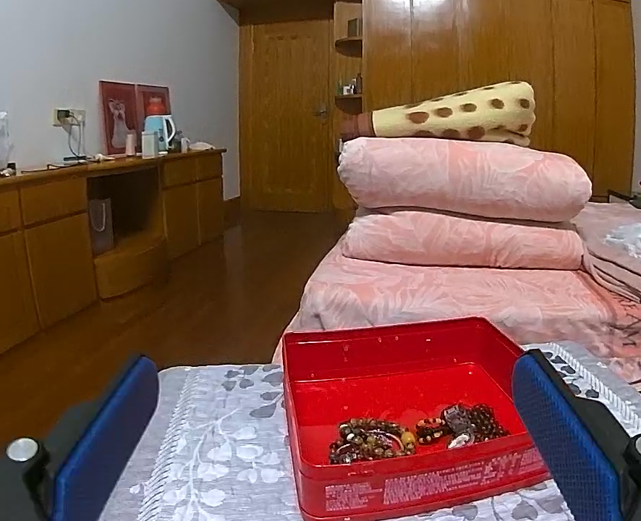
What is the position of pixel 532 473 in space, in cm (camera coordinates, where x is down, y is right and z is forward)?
(18.6, 17.8, 31.8)

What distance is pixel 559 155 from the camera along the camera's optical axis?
1035 mm

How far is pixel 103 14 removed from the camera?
83.56 inches

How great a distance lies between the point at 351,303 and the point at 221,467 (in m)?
0.59

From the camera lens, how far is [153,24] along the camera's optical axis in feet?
8.55

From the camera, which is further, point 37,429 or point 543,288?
point 37,429

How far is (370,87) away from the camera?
10.755 feet

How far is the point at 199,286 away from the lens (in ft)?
7.14

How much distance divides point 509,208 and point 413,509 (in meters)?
0.87

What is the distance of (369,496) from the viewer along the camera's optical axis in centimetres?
29.6

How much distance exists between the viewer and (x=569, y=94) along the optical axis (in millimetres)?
2923

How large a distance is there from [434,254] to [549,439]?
1.01m

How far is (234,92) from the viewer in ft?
13.15

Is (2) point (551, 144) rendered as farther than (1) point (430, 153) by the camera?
Yes

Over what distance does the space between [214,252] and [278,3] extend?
2.45 m

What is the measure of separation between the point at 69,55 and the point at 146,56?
76.0cm

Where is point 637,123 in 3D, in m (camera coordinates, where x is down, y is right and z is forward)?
(-1.057, 2.550, 2.783)

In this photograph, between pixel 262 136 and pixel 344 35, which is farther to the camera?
pixel 262 136

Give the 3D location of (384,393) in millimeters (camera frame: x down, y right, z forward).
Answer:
(152, 72, 490)

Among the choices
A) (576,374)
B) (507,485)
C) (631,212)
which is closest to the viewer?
(507,485)

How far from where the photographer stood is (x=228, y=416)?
1.455 ft

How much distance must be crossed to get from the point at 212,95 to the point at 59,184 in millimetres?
2341

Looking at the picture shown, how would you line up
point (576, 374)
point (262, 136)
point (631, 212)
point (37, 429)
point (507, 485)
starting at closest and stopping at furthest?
point (507, 485) < point (576, 374) < point (37, 429) < point (631, 212) < point (262, 136)
